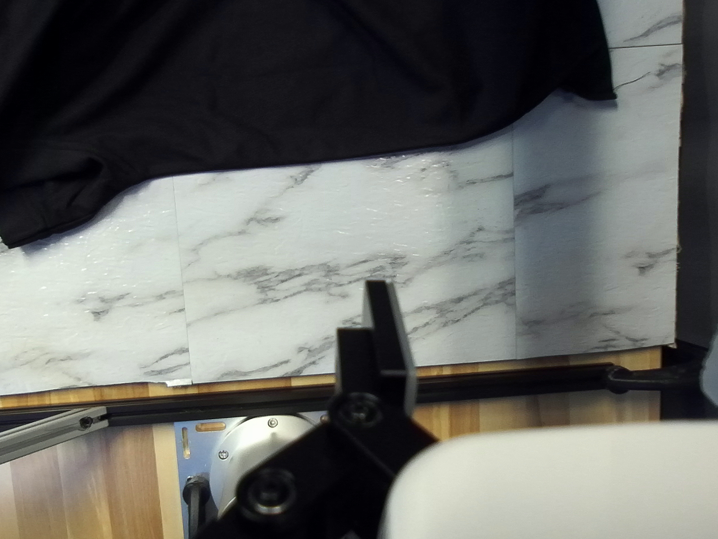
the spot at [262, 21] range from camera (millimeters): 511
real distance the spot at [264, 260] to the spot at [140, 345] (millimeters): 139
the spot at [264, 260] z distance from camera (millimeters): 539
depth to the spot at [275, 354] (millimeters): 553
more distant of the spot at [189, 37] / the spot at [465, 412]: spot at [465, 412]
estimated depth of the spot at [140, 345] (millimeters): 535
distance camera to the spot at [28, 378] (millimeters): 527
